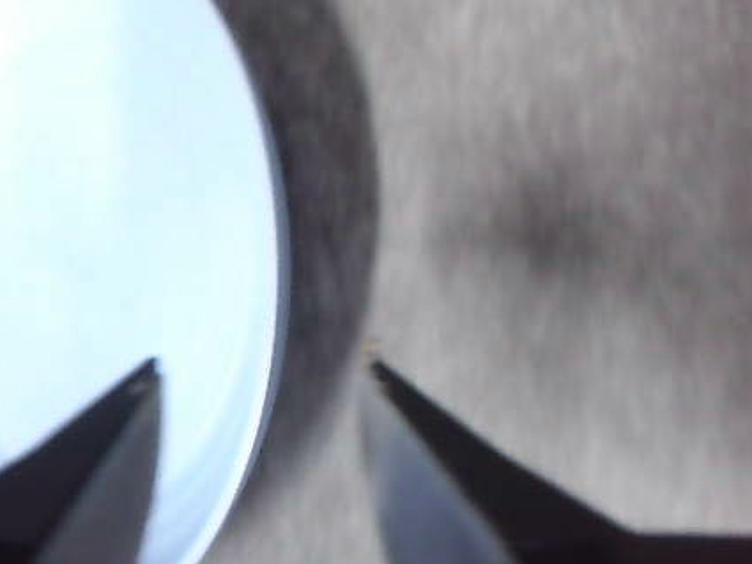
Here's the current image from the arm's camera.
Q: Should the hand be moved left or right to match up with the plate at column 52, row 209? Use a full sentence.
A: Relative to the end effector, the plate at column 52, row 209 falls on the left.
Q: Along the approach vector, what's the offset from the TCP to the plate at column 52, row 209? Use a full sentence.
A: In the gripper's forward direction, the gap from the tips to the plate at column 52, row 209 measures 13.3 cm.
